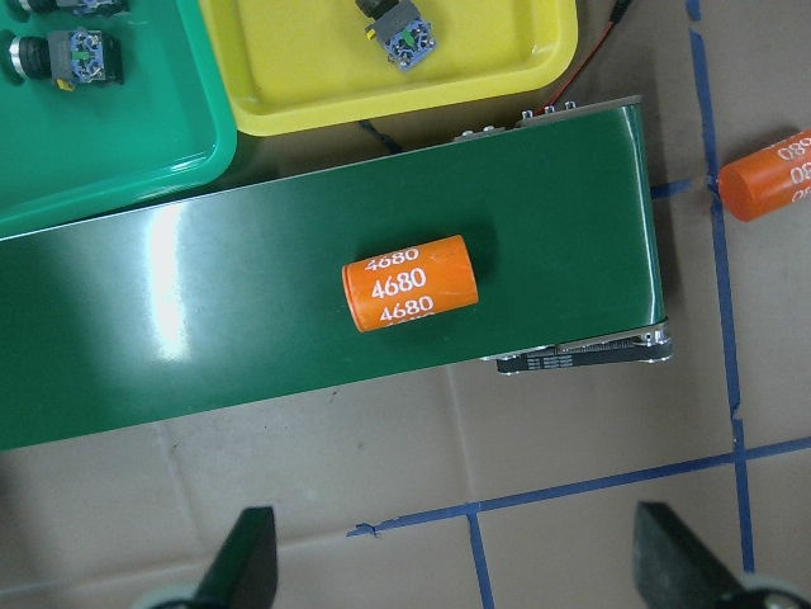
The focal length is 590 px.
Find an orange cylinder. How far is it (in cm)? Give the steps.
Pixel: (401, 286)
Edges: (347, 300), (472, 268)
Span in the image = √((472 − 347)² + (300 − 268)²) = 129 px
Actual span ≈ 8.0 cm
Depth = focal length × actual span ÷ span in the image = 590 × 8.0 ÷ 129 = 36.6 cm
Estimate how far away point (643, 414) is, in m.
0.504
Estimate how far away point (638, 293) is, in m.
0.405
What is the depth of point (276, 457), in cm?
50.7
